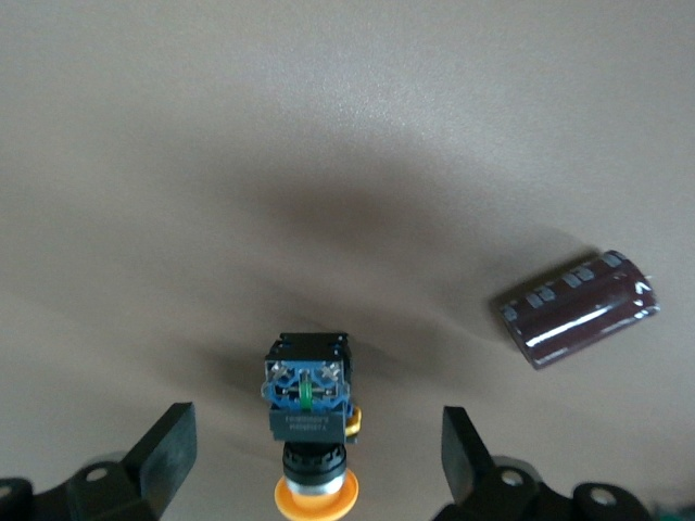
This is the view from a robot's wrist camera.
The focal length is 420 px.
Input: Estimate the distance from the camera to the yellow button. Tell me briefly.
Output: Depth: 17.6cm.
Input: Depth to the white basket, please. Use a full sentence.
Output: This image doesn't seem to have a white basket in it.
